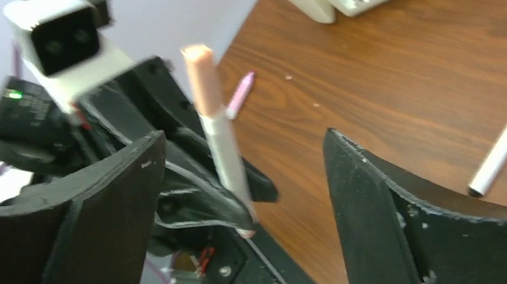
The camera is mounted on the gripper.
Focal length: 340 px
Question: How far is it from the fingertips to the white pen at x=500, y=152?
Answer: 12.3 inches

